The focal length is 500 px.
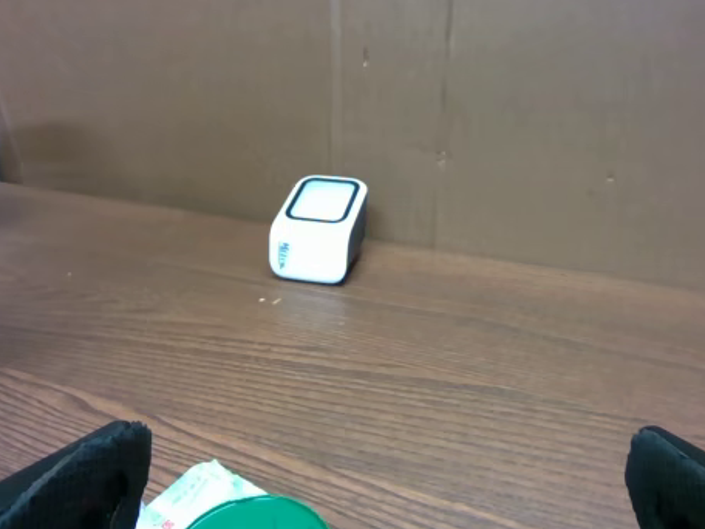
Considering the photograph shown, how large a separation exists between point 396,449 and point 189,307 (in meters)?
0.277

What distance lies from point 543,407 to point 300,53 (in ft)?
1.642

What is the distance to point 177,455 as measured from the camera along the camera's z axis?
34.3 centimetres

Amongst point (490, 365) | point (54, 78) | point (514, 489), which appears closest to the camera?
point (514, 489)

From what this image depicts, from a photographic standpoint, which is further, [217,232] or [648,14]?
[217,232]

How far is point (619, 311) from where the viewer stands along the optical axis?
0.509 m

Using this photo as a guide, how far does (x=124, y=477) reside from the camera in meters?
0.091

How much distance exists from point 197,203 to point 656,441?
0.783 m

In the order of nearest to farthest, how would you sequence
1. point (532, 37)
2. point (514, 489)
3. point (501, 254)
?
point (514, 489) → point (532, 37) → point (501, 254)

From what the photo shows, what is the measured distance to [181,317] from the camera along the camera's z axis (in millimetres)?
503

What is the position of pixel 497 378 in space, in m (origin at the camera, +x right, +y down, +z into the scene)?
(0.121, 0.095, 0.412)

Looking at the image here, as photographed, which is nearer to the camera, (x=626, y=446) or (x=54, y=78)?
(x=626, y=446)

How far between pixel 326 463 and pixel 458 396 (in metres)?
0.119

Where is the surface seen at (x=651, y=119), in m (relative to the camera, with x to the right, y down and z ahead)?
(0.316, -0.153, 0.504)

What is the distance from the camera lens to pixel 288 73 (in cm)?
65.0

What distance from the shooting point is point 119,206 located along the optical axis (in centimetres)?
81.4

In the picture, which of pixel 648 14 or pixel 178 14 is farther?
pixel 178 14

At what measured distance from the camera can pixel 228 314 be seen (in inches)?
20.02

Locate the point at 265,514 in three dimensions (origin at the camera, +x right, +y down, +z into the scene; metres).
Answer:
(-0.035, 0.100, 0.203)

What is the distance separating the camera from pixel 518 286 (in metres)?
0.561

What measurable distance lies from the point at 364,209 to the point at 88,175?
1.764 ft

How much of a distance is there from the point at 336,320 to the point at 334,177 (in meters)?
0.253

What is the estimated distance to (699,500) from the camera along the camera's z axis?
0.069 m
